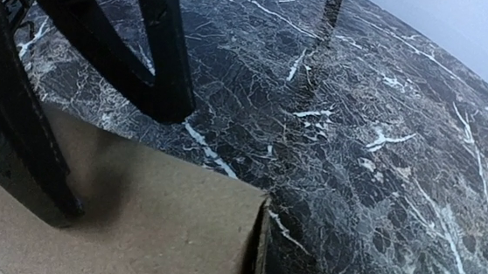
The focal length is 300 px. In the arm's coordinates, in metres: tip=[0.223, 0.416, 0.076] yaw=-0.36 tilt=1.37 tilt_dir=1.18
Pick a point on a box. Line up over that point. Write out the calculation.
Box: pixel (170, 236)
Going straight down, the gripper lands at: (244, 254)
Gap right in the picture ~ -0.021 m
Gap up in the picture ~ -0.015 m, ignoring height (the point only appears above the landing spot because of the viewpoint)
Picture right, in the arm's axes = (cos(yaw), sin(yaw)) = (cos(-0.36), sin(-0.36)) = (0.936, -0.352)
Picture up, in the arm's axes = (-sin(yaw), cos(yaw)) = (0.352, 0.936)
Move = gap right * picture right + gap up * picture up = -0.021 * (0.936, -0.352) + (-0.015) * (0.352, 0.936) = (-0.025, -0.007) m
Goal = tip + move = (0.223, 0.416) + (-0.025, -0.007) = (0.198, 0.409) m
Length of the move = sqrt((-0.025)**2 + (-0.007)**2) = 0.026 m
Already lined up (within 0.02 m)? 0.026 >= 0.02, so no
